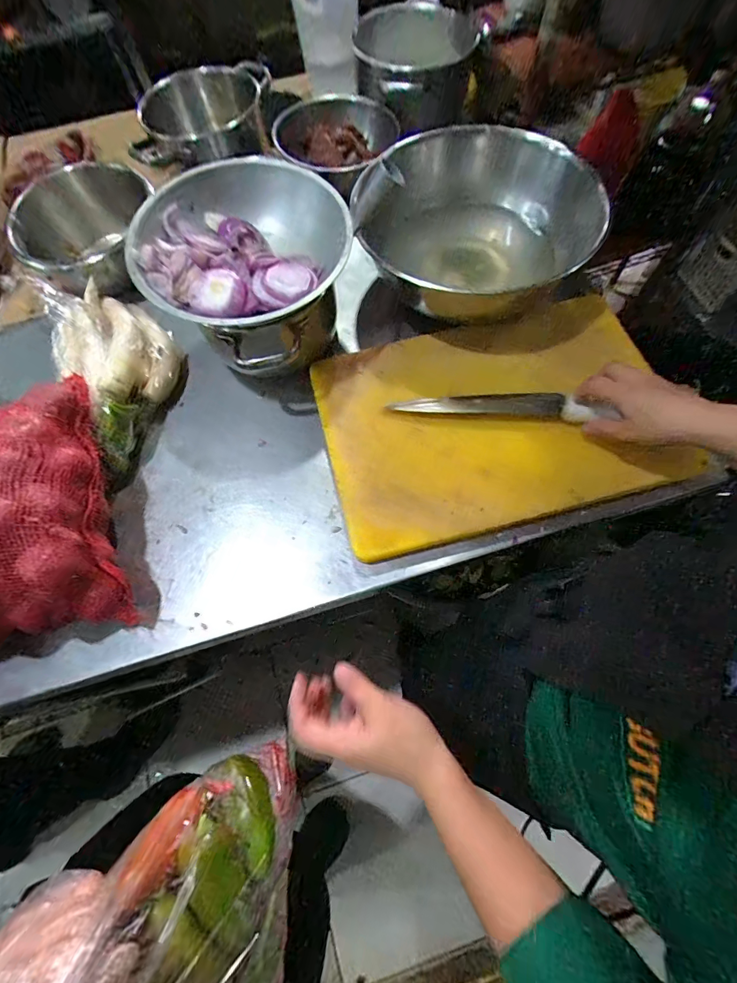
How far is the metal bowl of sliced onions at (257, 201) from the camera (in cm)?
51.2
